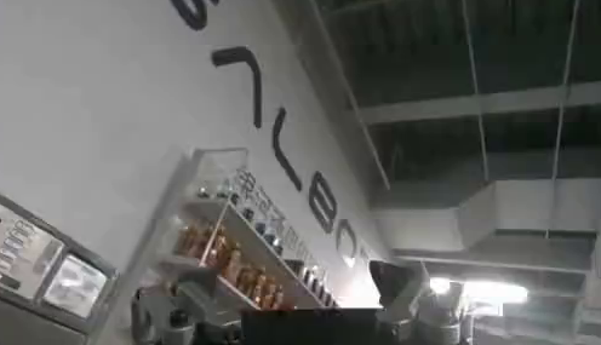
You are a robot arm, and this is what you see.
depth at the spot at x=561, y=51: 3.8 metres
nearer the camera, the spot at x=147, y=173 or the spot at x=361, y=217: the spot at x=147, y=173
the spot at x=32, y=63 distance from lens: 1.5 metres
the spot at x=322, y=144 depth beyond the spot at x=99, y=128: 2.2 metres
